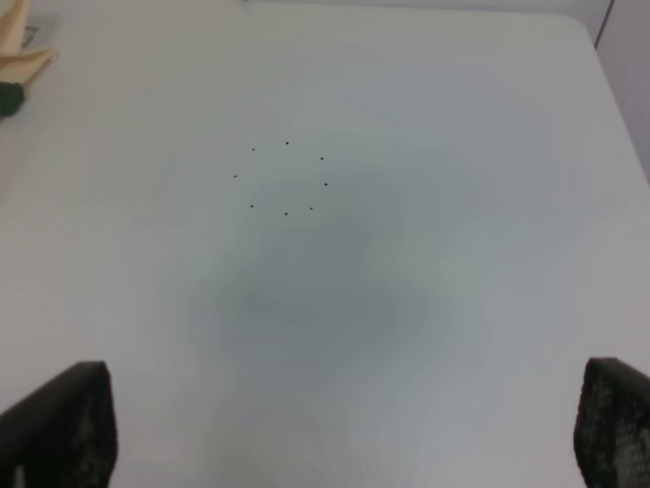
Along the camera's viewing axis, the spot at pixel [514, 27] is 0.68 m out.
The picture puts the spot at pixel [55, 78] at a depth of 0.61 m.
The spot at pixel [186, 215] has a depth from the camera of 0.49 m.
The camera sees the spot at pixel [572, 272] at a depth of 0.46 m.
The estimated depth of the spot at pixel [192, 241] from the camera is 0.48 m.
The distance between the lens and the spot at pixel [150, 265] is 0.46 m.
